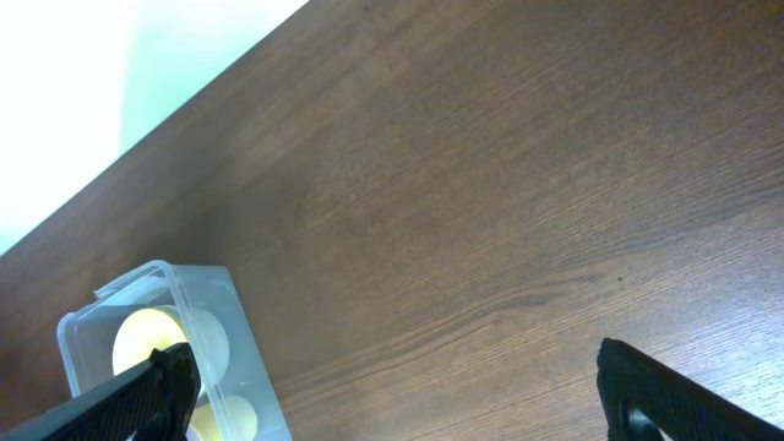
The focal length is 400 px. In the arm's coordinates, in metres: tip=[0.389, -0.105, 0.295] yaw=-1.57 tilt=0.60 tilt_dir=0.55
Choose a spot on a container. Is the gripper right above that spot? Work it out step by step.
Container: at (234, 321)
Spot straight below the gripper: (496, 279)
Error right in the picture: about -0.295 m
Error up in the picture: about -0.057 m
Picture right, in the arm's axes = (cos(yaw), sin(yaw)) = (cos(-1.57), sin(-1.57)) = (0.001, -1.000)
Picture up, in the arm's axes = (-sin(yaw), cos(yaw)) = (1.000, 0.001)
Move = error right * picture right + error up * picture up = -0.295 * (0.001, -1.000) + (-0.057) * (1.000, 0.001) = (-0.057, 0.295) m
New position = tip + move = (0.389, -0.105) + (-0.057, 0.295) = (0.332, 0.190) m
Distance to move = sqrt((-0.057)^2 + 0.295^2) = 0.300 m
Lined up (within 0.02 m)? 0.300 >= 0.02, so no
